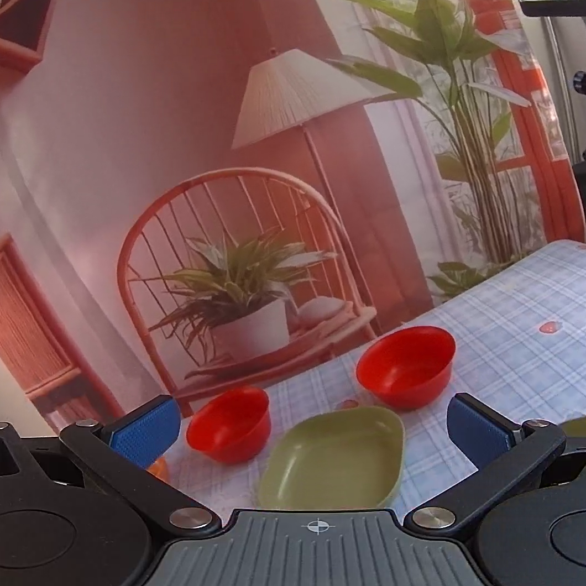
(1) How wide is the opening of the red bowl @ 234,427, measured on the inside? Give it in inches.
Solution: 4.1 inches
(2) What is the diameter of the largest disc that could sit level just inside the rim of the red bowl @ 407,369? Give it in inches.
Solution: 4.2 inches
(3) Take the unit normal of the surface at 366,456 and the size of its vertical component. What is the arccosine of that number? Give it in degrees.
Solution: 3 deg
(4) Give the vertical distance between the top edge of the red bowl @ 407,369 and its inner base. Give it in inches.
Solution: 1.7 inches
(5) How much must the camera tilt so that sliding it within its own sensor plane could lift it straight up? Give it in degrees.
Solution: 20 deg
